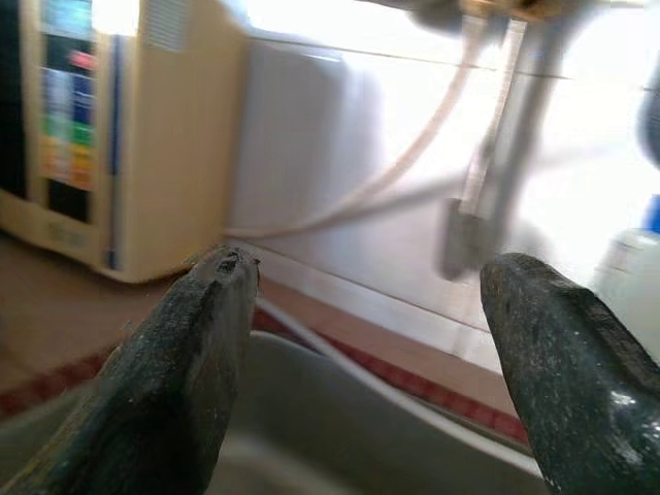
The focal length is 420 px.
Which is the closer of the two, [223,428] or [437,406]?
[223,428]

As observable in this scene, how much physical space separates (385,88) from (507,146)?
0.138m

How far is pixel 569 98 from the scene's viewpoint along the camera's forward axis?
352 millimetres

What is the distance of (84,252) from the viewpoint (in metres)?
0.389

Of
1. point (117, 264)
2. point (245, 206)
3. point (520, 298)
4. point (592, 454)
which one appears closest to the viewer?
point (592, 454)

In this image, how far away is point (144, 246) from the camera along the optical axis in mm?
385

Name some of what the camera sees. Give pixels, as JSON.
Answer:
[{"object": "white hose", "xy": [403, 166]}]

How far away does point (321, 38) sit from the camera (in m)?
0.444

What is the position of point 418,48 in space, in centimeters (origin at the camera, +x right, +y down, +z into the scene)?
(8.6, -18.8, 40.2)

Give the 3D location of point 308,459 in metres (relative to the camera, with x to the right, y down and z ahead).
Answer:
(-0.022, 0.221, 0.406)

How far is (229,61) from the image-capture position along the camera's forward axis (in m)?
0.428

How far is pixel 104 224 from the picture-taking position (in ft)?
1.224

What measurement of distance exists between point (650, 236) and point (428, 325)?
8.31 inches

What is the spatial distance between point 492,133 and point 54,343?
402 mm

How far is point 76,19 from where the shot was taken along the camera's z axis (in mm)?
342

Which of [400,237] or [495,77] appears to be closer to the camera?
[495,77]

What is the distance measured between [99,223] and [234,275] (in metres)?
0.352

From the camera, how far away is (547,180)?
1.210ft
